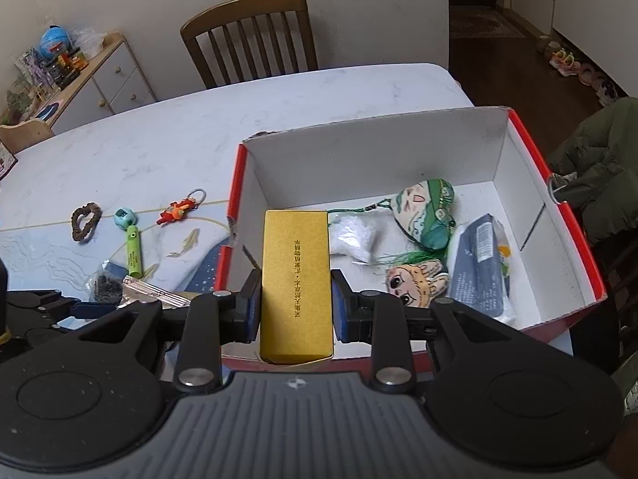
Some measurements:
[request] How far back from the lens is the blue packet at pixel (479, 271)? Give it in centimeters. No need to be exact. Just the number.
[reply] 25
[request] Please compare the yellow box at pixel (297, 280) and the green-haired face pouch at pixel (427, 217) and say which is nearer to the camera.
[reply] yellow box
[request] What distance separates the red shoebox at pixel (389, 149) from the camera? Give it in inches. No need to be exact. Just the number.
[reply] 13
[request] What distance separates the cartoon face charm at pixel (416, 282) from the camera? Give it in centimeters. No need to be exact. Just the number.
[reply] 27
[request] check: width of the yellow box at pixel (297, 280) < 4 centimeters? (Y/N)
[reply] Y
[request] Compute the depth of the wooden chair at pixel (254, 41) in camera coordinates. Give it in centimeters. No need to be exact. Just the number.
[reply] 114
